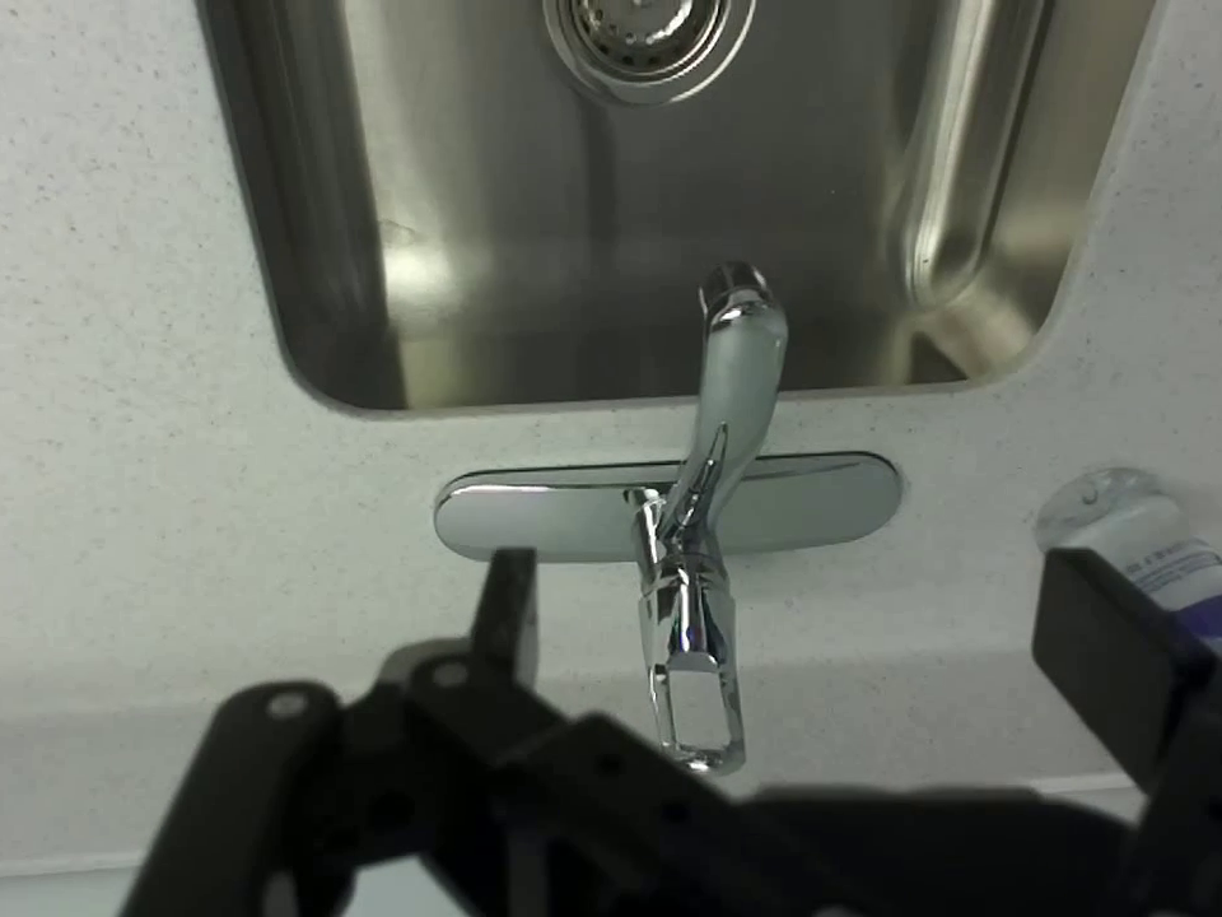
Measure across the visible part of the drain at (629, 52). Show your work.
Real size ≈ 9.9 cm
Edge pixels: (558, 52), (733, 52)
Apparent size = 733 − 558 = 175 px
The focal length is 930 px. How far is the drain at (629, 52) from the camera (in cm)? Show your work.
Distance = focal length × real size ÷ apparent size = 930 × 9.9 ÷ 175 = 52.6 cm
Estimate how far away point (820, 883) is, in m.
0.07
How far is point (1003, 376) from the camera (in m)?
0.48
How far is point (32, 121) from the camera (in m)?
0.37
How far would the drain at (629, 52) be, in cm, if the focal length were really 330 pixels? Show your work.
Distance = focal length × real size ÷ apparent size = 330 × 9.9 ÷ 175 = 18.7 cm
